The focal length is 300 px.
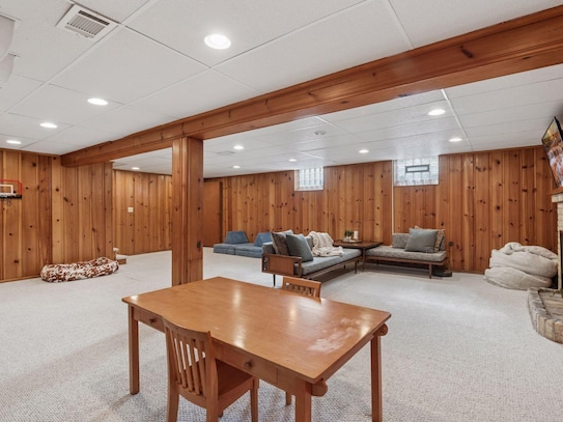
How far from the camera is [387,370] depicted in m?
2.40

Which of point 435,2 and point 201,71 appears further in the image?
point 201,71

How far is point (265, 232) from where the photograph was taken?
8667mm

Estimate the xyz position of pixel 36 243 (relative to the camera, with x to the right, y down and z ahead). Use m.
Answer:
(-4.50, 0.59, 5.69)

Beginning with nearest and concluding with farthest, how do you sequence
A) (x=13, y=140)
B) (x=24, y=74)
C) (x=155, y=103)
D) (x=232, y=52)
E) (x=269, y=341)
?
(x=269, y=341) < (x=232, y=52) < (x=24, y=74) < (x=155, y=103) < (x=13, y=140)

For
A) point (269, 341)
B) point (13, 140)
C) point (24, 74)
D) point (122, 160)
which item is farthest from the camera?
point (122, 160)

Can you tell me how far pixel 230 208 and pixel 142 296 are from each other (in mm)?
7570

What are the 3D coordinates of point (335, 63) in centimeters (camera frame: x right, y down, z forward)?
(38, -103, 212)

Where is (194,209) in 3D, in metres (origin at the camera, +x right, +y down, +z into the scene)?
(-1.00, -0.01, 3.51)

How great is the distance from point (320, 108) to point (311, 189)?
5561 mm

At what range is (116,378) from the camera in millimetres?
2326

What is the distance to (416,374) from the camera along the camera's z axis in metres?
2.32

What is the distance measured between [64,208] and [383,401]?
6.46 m

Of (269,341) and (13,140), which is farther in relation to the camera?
(13,140)

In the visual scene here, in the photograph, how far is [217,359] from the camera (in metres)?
1.57

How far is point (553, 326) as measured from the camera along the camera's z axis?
284 cm

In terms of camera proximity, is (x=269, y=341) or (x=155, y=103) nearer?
(x=269, y=341)

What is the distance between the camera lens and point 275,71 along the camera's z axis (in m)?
2.24

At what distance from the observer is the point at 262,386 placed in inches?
88.3

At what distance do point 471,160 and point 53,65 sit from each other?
249 inches

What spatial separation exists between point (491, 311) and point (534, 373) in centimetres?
149

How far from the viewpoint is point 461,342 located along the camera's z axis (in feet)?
9.34

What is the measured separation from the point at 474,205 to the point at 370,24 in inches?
207
